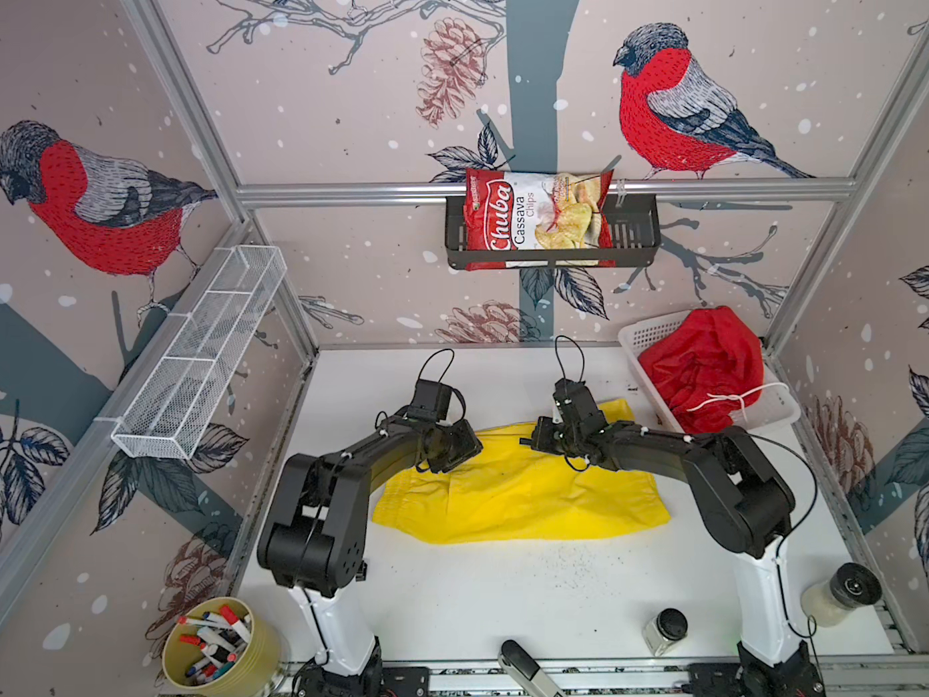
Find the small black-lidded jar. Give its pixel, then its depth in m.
(660, 633), 0.717 m
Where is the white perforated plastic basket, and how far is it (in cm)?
(638, 333), 115.4 cm
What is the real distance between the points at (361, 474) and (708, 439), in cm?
41.7
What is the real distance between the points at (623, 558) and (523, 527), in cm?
19.1
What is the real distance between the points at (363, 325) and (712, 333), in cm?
83.7
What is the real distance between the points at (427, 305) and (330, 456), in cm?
72.0
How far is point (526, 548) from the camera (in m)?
0.89
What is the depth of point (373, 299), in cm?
118.9
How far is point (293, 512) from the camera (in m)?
0.51
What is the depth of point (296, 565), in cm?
49.2
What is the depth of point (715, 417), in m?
1.04
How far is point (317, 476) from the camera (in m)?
0.55
